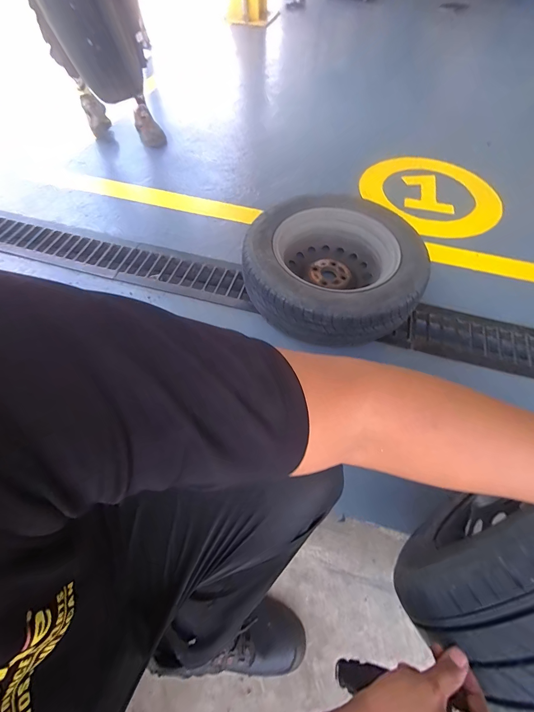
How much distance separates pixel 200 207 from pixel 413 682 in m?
1.47

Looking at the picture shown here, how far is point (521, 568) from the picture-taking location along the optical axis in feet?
1.03

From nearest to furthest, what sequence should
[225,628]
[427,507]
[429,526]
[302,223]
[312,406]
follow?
[312,406], [225,628], [429,526], [427,507], [302,223]

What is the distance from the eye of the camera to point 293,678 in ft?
2.05

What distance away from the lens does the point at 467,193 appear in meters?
1.35

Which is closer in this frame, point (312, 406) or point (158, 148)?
point (312, 406)

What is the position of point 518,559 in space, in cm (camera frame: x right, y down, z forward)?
(23.8, 19.0, 31.8)

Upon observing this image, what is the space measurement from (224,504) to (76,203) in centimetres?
148.3

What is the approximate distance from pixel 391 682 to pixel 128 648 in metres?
0.27

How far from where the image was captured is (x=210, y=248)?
1245mm

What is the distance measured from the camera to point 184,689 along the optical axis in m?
0.62

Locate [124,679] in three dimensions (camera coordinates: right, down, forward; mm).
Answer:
(-147, 330, 349)

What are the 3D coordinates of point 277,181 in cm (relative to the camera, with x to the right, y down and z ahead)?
(4.9, -82.1, 147.2)

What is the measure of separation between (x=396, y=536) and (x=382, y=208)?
3.327 ft

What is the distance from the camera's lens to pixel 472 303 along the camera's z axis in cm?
126.2

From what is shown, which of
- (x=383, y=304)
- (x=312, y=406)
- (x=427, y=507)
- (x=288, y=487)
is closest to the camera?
(x=312, y=406)

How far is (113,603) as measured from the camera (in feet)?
1.19

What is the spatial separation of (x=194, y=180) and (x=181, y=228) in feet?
1.03

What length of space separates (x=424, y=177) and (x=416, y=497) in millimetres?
1368

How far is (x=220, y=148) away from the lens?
5.222 feet

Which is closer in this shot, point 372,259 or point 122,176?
point 372,259

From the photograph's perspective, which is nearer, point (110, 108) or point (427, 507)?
point (427, 507)

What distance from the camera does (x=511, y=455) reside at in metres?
0.22
